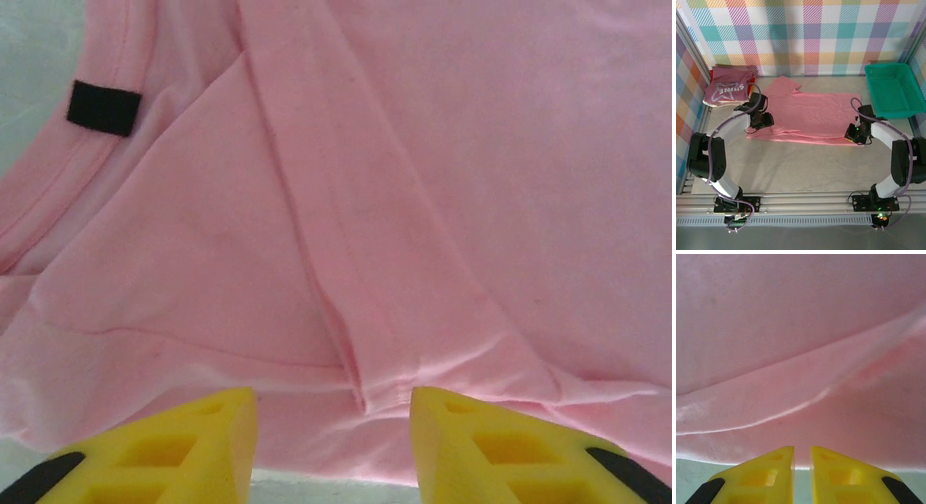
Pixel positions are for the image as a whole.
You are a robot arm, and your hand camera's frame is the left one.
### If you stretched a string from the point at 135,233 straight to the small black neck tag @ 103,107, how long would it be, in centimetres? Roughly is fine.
~5 centimetres

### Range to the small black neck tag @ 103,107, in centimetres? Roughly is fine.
~15 centimetres

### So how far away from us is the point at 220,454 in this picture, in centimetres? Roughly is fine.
~7 centimetres

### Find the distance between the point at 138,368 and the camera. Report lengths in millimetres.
~157 millimetres

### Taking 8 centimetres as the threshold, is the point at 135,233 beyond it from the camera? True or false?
true

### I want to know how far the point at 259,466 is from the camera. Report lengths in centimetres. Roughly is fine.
~17 centimetres

